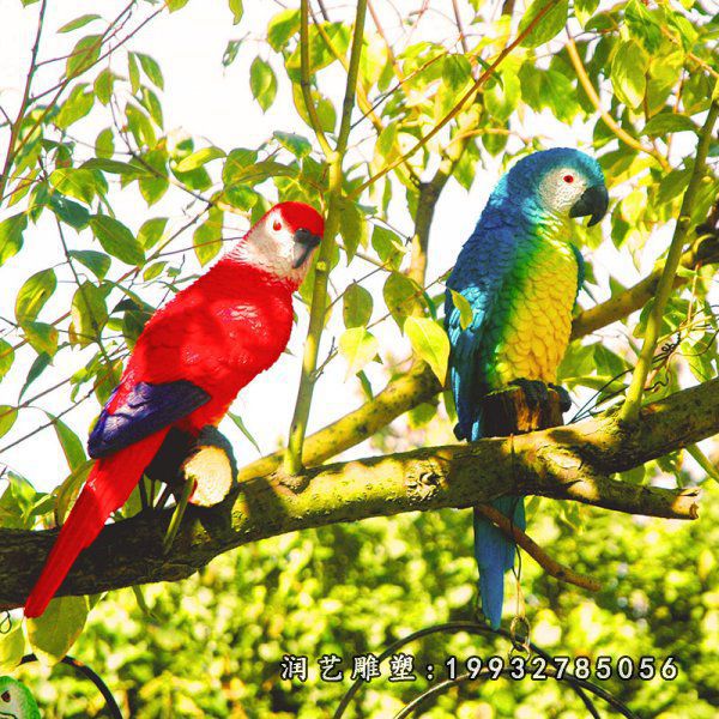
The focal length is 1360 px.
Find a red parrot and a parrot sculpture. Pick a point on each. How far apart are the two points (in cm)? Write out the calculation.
Red parrot: pixel (191, 372), depth ≈ 102.6 cm
Parrot sculpture: pixel (517, 313), depth ≈ 125.8 cm
Offset across the image ≈ 27.8 cm
Depth offset = 125.8 - 102.6 = 23.2 cm
Distance = √(offset across the image² + depth offset²) = √(27.8² + 23.2²) = 36.2 cm
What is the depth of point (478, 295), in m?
1.272
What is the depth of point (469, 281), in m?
1.279
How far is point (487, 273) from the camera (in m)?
1.275
